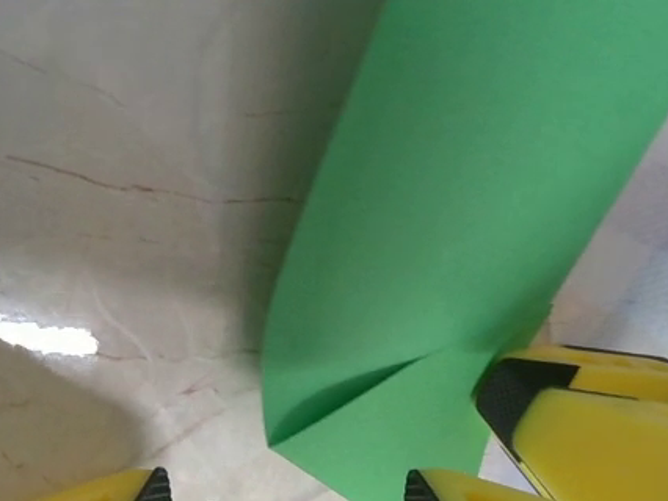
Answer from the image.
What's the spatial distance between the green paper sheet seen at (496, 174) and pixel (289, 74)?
About 5.1 centimetres apart.
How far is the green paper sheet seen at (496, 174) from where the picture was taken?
Its depth is about 11.4 centimetres.
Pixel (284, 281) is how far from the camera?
That's 9.4 centimetres.
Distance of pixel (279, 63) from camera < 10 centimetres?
Yes
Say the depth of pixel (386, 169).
It's 9.7 centimetres away.
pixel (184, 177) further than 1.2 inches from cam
Yes
